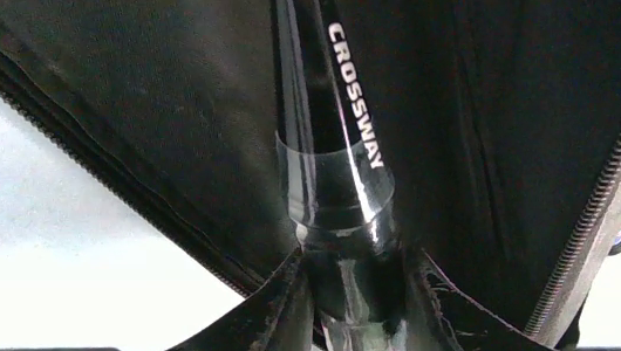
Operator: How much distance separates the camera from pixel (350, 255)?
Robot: Approximately 11.5 cm.
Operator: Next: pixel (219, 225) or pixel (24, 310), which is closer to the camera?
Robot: Pixel (24, 310) is the nearer one.
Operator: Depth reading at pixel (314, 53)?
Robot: It's 9.4 cm away.
